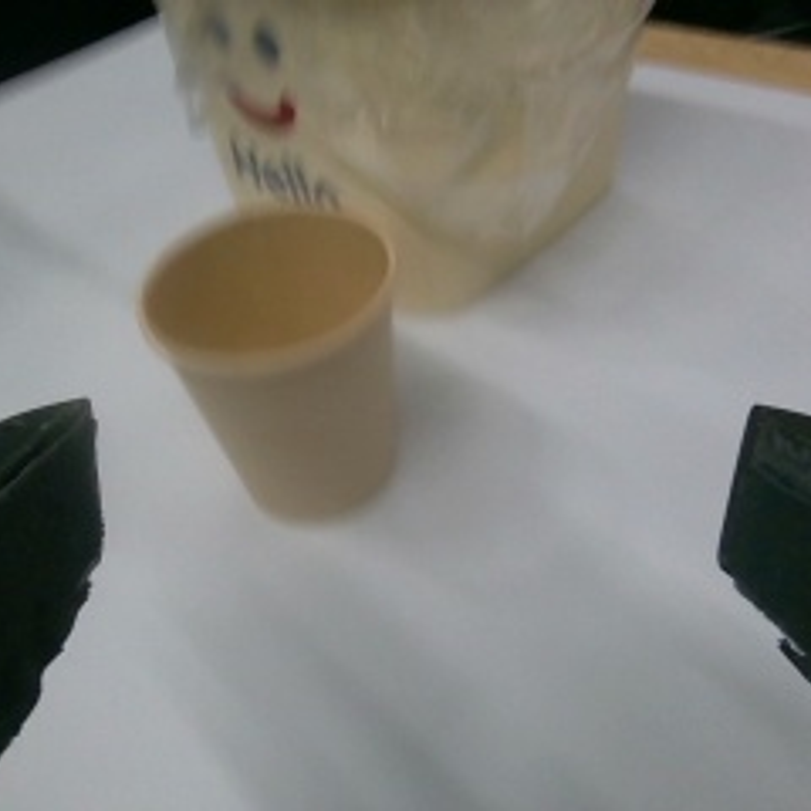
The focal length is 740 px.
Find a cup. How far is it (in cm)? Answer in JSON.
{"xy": [278, 380], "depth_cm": 18.2}
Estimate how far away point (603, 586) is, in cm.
21.1
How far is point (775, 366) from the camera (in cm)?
25.5
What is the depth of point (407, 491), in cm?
24.5
